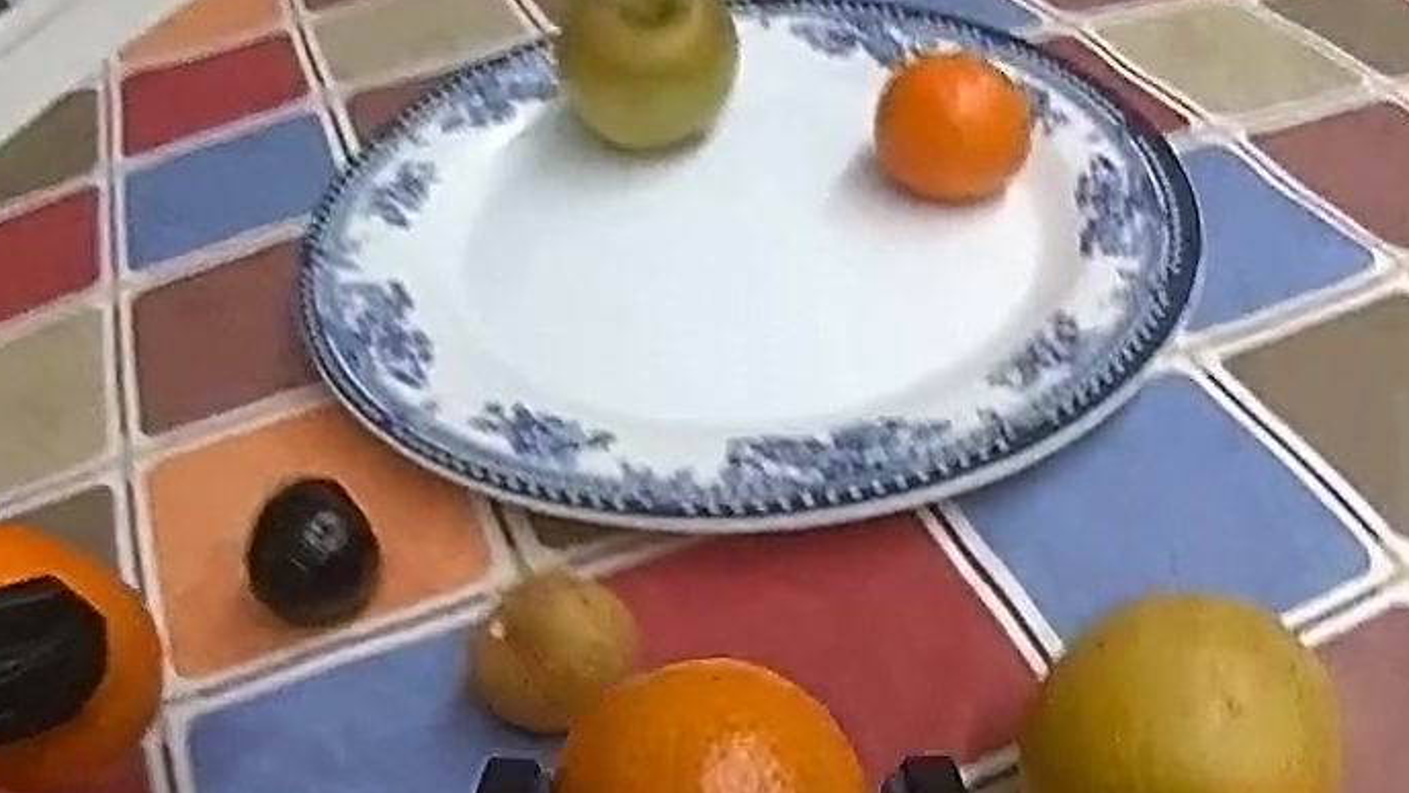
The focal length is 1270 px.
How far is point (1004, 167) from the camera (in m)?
0.296
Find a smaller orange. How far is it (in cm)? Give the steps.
Pixel: (955, 119)
Edges: (875, 127), (1031, 127)
Size in the image = 1031 - 875 = 156 px
Physical size ~ 3.8 cm
Distance = focal length * physical size / size in the image = 1270 * 3.8 / 156 = 30.9 cm
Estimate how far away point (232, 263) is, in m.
0.320
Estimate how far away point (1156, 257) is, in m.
0.271
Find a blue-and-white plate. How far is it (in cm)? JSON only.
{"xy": [726, 332], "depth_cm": 27.8}
